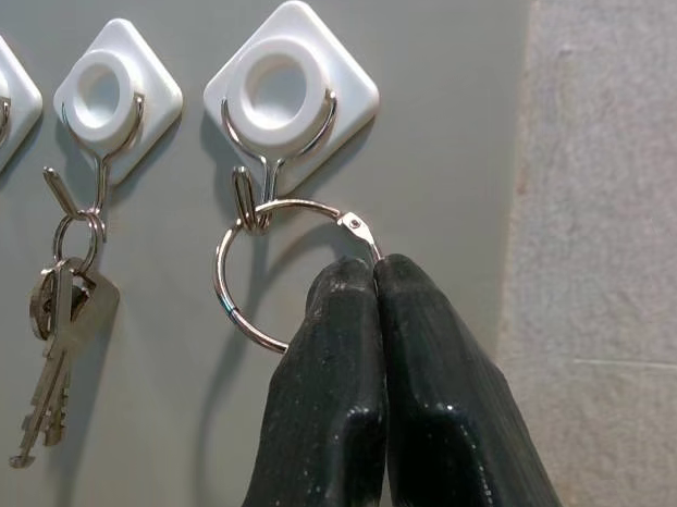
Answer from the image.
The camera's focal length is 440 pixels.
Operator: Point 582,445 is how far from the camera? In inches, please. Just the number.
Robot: 3.9
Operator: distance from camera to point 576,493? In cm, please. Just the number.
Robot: 10.0
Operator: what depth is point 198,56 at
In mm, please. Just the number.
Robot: 126
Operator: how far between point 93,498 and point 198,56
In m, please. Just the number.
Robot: 0.141
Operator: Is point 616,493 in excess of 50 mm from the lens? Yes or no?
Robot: Yes.
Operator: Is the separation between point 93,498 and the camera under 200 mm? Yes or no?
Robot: Yes.
